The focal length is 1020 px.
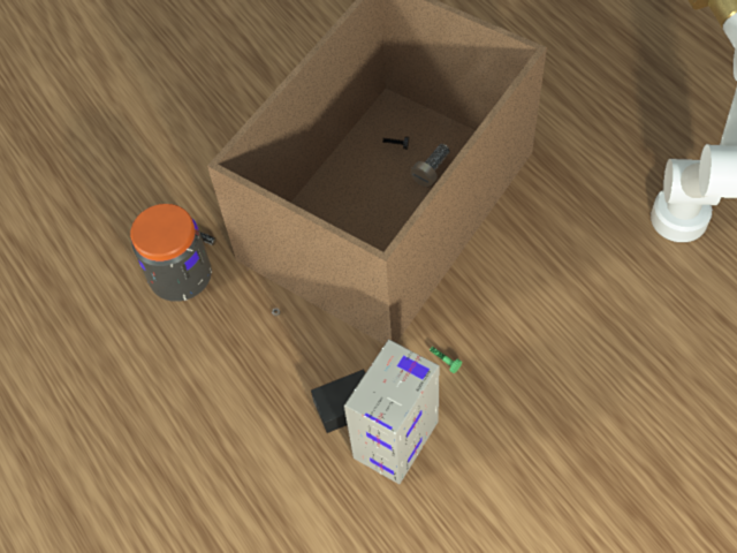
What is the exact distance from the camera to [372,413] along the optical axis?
3.694 feet

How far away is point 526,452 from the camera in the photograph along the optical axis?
1.27m

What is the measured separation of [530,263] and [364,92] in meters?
0.36

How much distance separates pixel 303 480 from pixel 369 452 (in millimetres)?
102

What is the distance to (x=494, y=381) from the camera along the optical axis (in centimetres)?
131.6

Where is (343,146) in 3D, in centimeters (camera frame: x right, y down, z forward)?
(-3.7, -19.3, 152.2)

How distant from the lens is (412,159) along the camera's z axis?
1503mm

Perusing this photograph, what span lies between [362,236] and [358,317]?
152 millimetres

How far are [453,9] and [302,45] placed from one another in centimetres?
35.5

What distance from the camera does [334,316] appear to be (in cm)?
137.8

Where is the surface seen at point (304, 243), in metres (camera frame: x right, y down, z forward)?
(-0.079, -0.040, 1.253)

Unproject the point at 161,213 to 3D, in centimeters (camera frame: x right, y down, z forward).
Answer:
(-27.0, -8.2, 133.4)

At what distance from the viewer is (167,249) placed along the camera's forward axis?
130.5 cm

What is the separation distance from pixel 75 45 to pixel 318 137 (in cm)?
49.0

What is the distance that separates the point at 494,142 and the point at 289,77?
0.905 feet

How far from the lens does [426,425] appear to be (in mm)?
1239

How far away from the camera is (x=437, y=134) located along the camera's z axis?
5.003 feet

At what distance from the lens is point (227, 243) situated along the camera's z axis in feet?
4.75
